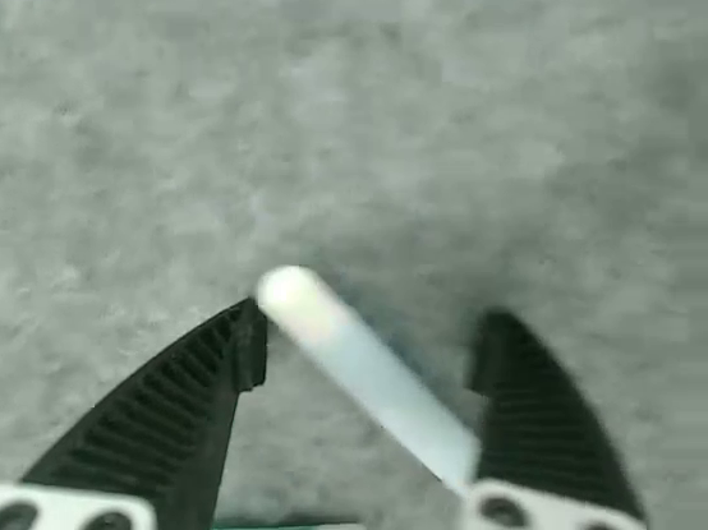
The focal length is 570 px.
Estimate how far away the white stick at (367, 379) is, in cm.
12.0
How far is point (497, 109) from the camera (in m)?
0.10
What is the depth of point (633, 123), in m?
0.10
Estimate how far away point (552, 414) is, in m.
0.09
